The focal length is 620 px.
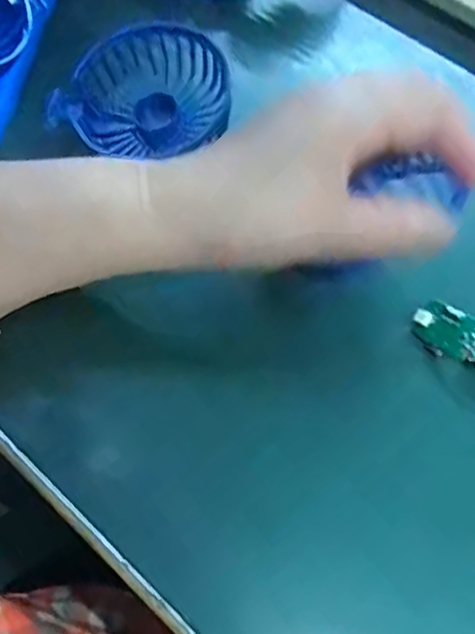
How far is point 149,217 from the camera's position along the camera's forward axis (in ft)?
0.826

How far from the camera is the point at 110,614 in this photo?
444 millimetres

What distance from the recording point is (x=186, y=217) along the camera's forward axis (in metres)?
0.253

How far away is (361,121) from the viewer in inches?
9.55

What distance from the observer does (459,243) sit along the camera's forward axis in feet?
1.168

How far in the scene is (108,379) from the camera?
0.346 metres

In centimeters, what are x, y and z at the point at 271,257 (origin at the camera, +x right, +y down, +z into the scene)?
(1.4, -2.4, 25.9)

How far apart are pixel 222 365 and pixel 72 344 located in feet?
0.285

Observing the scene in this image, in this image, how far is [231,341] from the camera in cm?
35.4

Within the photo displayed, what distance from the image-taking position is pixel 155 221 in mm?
253

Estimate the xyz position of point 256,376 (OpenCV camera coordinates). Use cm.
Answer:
(1.0, 3.6, 36.7)

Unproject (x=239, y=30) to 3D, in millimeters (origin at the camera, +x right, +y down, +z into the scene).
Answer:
(0, -200, 444)

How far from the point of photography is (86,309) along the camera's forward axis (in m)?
0.317

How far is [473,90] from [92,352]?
30.2cm
